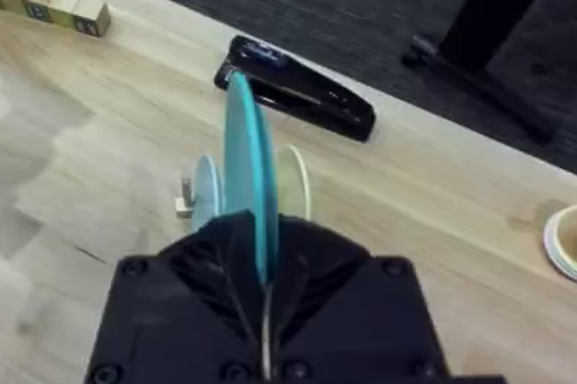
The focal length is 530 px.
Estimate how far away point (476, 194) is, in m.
0.566
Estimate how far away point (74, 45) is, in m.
0.609
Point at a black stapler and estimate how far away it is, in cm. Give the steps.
Pixel: (291, 88)
Opposite edges: (225, 59), (375, 117)
Size in the image = √((375 − 225)² + (117 − 59)²) = 161 px
Physical size ≈ 17.2 cm
Depth = focal length × physical size / size in the image = 530 × 17.2 / 161 = 56.6 cm
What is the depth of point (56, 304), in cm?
48.6
